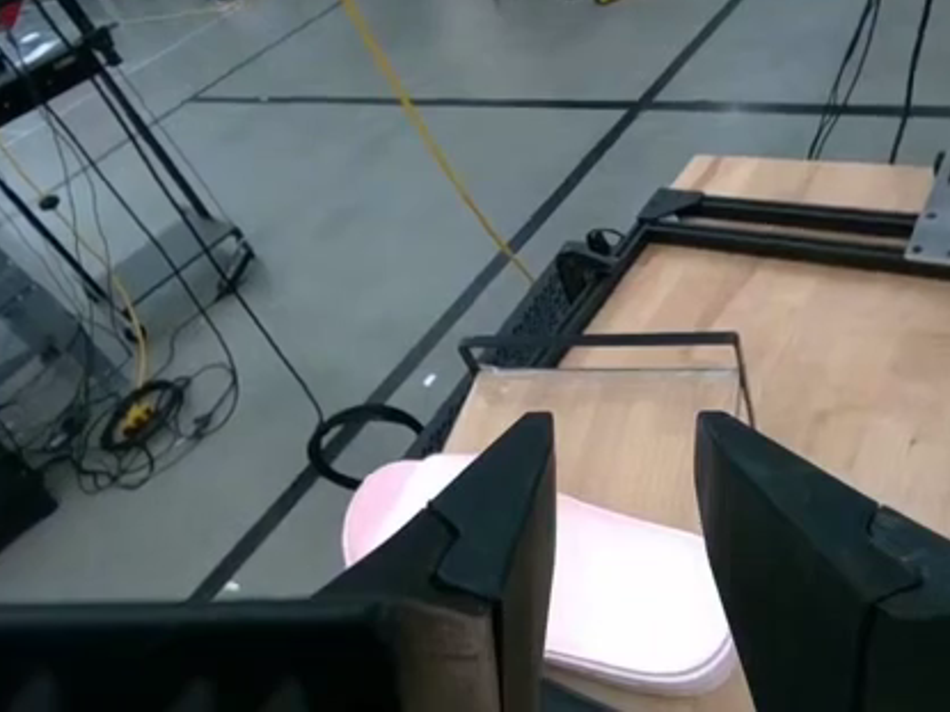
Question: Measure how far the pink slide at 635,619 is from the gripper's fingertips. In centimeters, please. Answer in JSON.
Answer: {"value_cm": 44.2}

